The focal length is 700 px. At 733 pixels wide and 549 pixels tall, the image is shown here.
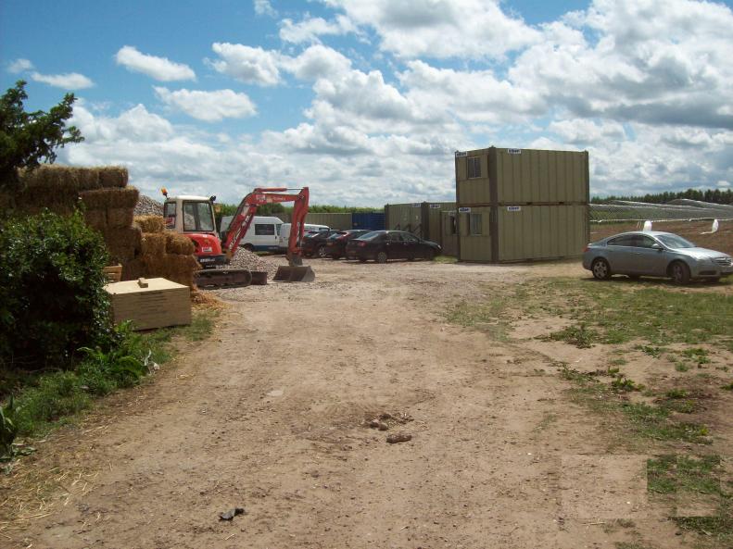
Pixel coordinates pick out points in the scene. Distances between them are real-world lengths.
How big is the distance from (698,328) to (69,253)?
9.44 meters

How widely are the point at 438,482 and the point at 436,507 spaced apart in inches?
17.5

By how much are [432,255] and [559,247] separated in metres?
5.69

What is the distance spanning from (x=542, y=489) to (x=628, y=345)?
5659 mm

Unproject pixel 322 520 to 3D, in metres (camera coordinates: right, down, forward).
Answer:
(-0.29, 1.64, 4.63)

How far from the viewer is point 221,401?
7.62m

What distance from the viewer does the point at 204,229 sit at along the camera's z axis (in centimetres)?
2031

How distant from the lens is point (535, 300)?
15758 mm

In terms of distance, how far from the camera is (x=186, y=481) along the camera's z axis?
5348 mm

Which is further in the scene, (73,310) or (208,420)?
(73,310)

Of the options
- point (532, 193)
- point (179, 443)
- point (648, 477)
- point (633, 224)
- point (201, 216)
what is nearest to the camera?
point (648, 477)

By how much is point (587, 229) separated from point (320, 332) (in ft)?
74.9

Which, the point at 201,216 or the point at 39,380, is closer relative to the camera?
the point at 39,380

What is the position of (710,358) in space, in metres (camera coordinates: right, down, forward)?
(4.41, 1.08, 8.94)

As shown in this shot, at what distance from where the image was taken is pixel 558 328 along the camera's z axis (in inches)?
469

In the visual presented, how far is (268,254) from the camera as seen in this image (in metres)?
38.7

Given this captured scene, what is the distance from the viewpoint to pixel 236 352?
1025 centimetres

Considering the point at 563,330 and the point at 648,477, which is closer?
the point at 648,477

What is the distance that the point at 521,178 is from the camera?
96.4 feet

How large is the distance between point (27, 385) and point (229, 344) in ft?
10.7

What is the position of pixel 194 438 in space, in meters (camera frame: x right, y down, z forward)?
(-1.58, 1.50, 6.39)

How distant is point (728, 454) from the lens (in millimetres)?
5531

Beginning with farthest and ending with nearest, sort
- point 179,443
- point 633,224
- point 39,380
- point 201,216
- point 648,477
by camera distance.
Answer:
point 633,224 → point 201,216 → point 39,380 → point 179,443 → point 648,477
